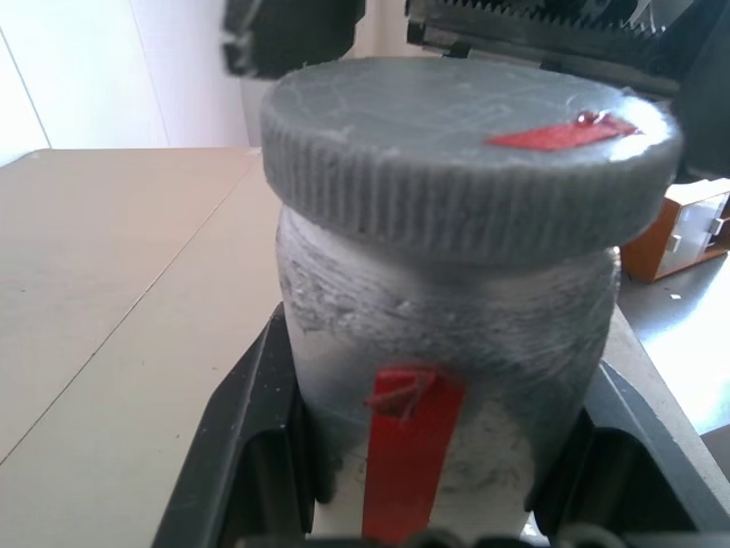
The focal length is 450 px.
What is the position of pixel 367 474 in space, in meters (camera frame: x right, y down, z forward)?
(0.000, 0.027, 0.059)

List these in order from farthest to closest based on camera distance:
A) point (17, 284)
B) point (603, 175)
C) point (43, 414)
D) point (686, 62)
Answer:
point (17, 284), point (43, 414), point (686, 62), point (603, 175)

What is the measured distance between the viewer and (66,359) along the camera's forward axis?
1.005ft

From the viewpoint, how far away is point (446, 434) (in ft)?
0.183

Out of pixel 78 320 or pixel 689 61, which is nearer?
pixel 689 61

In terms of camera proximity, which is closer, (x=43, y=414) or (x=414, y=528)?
(x=414, y=528)

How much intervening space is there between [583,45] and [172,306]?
341 mm

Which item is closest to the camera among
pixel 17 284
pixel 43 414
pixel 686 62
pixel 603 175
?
pixel 603 175

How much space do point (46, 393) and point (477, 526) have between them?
0.312 meters

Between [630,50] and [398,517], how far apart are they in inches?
3.40

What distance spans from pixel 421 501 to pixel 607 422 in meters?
0.028

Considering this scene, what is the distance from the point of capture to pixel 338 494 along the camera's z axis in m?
0.066

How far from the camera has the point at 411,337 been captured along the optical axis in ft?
0.174

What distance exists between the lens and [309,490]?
0.067 m

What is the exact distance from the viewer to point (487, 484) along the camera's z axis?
0.061 meters

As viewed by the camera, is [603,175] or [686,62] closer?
[603,175]

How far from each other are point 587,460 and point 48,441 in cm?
29.2

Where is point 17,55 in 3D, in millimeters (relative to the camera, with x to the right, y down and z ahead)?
(-596, -374, 747)

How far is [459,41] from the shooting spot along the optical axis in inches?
3.55

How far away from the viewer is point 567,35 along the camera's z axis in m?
0.082

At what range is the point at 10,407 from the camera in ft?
0.895

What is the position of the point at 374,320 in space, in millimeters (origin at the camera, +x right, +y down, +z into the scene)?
(1, 5, 53)
